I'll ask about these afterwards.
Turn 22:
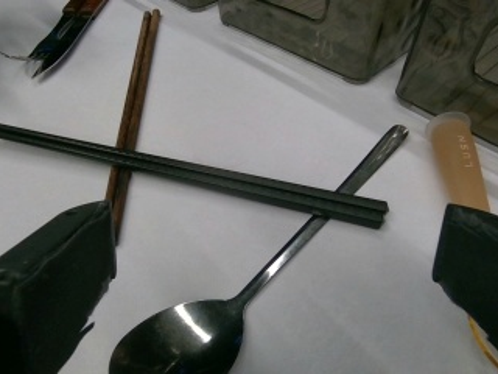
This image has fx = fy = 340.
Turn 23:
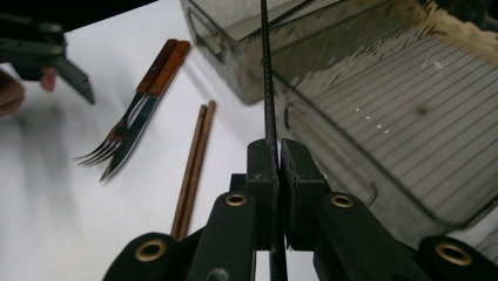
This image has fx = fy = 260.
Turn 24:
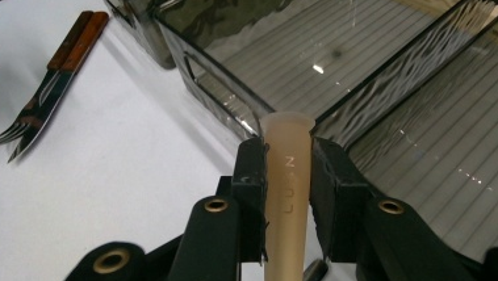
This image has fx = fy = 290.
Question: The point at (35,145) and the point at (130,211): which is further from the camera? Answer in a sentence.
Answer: Of the point at (35,145) and the point at (130,211), the one farther from the camera is the point at (35,145).

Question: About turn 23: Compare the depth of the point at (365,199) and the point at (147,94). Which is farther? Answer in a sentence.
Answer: Given the point at (365,199) and the point at (147,94), the farther one from the lens is the point at (147,94).

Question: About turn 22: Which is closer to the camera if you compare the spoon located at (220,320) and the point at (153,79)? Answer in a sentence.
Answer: In the comparison between the spoon located at (220,320) and the point at (153,79), the closer to the camera is the spoon located at (220,320).

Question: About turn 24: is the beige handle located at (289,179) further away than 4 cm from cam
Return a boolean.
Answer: true

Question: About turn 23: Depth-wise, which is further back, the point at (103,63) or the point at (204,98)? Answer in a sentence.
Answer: Of the point at (103,63) and the point at (204,98), the more distant from the viewpoint is the point at (103,63).

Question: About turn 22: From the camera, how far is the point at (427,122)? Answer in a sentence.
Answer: The z-distance from the camera to the point at (427,122) is 19.7 cm.

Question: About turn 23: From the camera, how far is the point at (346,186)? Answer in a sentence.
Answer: Seen from the camera, the point at (346,186) lies at a depth of 16.6 cm.

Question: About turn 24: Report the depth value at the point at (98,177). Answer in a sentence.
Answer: The point at (98,177) sits 22.9 cm from the camera.

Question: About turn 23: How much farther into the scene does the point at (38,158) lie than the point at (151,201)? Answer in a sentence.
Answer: Depth-wise, the point at (38,158) exceeds the point at (151,201) by 4.1 cm.

